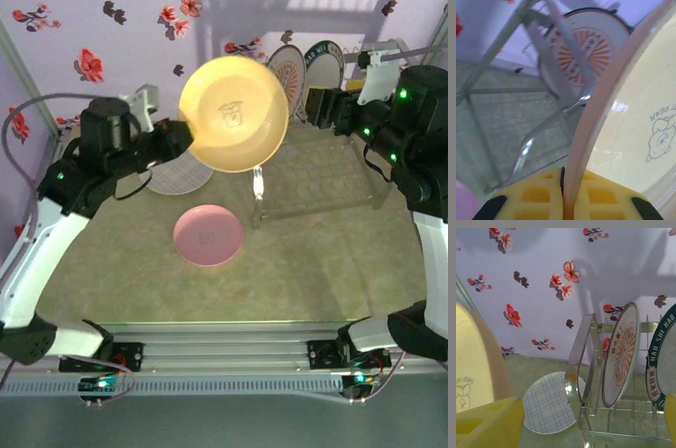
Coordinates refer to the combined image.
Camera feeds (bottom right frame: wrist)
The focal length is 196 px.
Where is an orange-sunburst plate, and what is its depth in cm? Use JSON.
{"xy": [621, 353], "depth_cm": 35.6}
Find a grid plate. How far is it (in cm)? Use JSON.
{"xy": [546, 403], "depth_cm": 70.7}
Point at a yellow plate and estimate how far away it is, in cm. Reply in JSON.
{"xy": [459, 373], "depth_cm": 20.6}
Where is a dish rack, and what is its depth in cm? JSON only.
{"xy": [577, 349], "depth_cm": 32.0}
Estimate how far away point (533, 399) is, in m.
0.727
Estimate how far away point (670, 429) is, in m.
0.088
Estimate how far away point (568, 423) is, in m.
0.633
